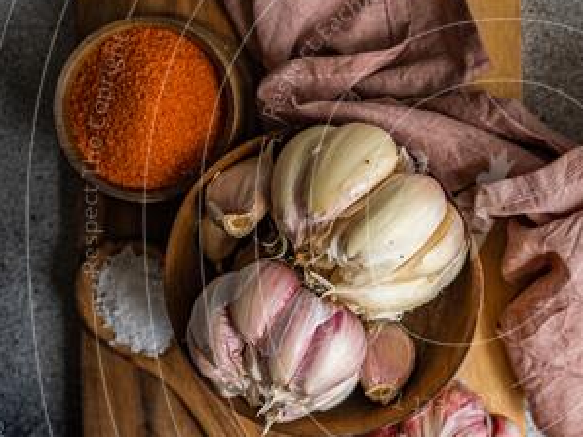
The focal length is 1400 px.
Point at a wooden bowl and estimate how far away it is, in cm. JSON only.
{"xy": [355, 410], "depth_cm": 47.3}
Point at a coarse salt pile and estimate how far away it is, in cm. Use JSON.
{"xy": [135, 303], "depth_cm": 50.7}
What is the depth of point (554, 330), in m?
0.500
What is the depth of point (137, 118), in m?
0.470
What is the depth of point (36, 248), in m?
0.540
